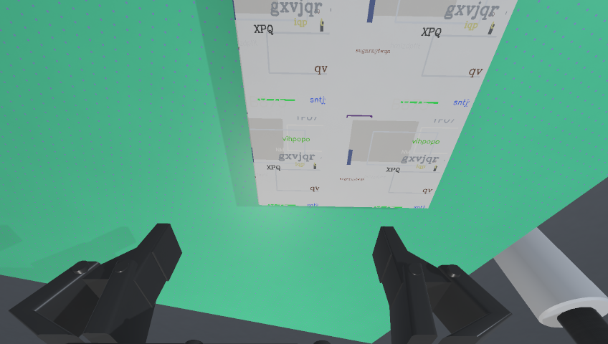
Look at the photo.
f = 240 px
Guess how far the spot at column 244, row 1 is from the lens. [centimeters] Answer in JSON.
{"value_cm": 14}
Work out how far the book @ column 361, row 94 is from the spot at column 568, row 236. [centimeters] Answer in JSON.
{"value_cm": 167}
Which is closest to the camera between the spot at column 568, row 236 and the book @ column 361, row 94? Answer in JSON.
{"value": "book @ column 361, row 94"}
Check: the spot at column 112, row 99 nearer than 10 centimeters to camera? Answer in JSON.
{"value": false}
